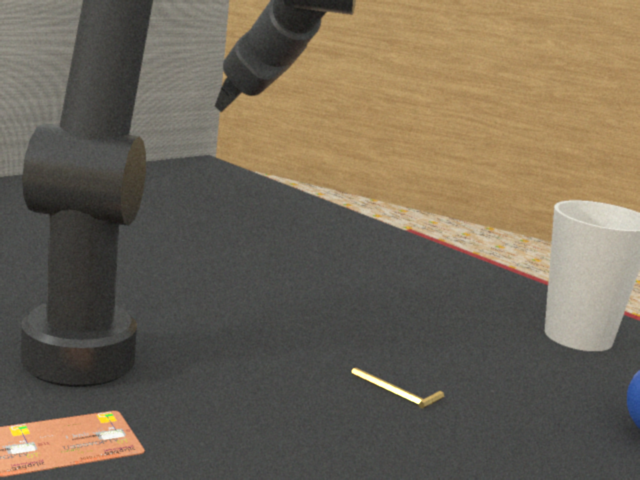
Looking through the camera, the cup at pixel (591, 272) is about 801 mm away.
In the real scene, the hex key at pixel (397, 390) and the cup at pixel (591, 272) are separated by 206 mm, point to point.
Measured from the camera, the surface at (34, 446) is 588 mm away.
The straight-line distance between the surface at (467, 209) and the surface at (595, 25) is 932 mm.
In this photo, of the hex key at pixel (397, 390) and the surface at (84, 455), the one closer to the camera is the surface at (84, 455).
Seen from the camera, the surface at (628, 398) lies at a depth of 688 mm.
Along the camera's viewing axis, the surface at (4, 57) is 1072 mm out.
